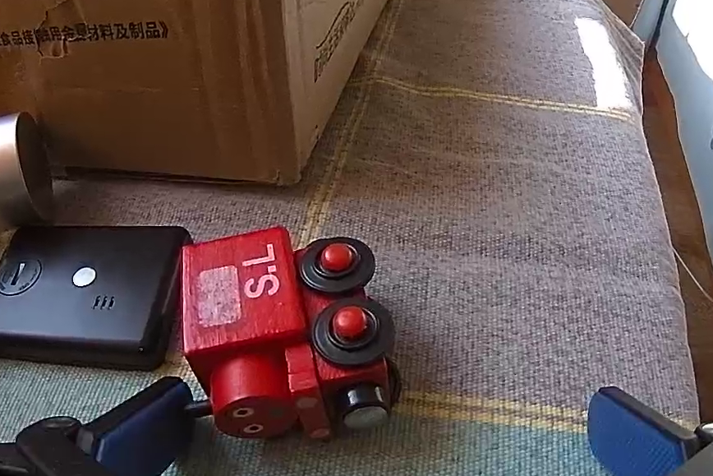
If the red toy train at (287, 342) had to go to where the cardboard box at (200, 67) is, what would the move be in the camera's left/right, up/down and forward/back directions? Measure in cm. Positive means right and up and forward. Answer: [-3.4, 7.5, 3.9]
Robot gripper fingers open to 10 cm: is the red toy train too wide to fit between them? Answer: Nope
